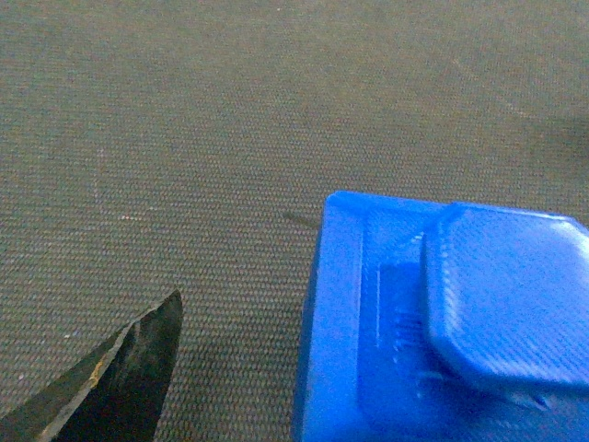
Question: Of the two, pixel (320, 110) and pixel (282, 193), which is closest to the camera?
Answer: pixel (282, 193)

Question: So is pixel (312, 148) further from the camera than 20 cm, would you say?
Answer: no

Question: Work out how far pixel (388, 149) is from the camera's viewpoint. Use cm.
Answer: about 17.4 cm

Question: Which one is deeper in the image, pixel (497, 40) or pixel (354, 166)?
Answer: pixel (497, 40)

